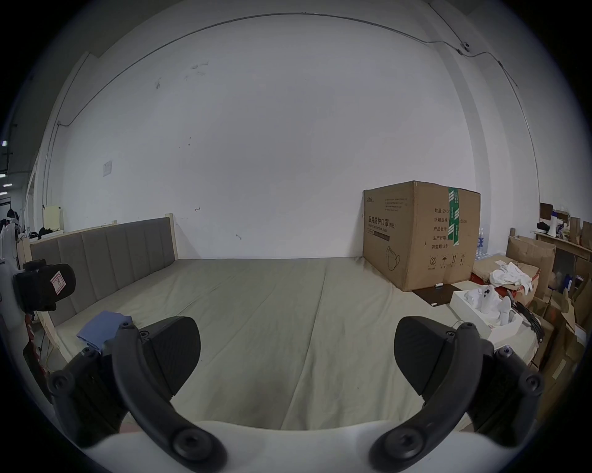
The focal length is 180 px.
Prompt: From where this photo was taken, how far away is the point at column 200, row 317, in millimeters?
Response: The point at column 200, row 317 sits about 522 millimeters away.

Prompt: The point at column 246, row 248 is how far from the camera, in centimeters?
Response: That's 126.0 centimeters.

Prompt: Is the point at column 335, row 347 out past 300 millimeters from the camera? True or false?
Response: true

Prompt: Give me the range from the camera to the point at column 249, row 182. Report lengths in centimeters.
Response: Around 118.1 centimeters.

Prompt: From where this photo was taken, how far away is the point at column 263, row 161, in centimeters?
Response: Looks like 115.4 centimeters.

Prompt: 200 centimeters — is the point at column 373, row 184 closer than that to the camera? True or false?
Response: true

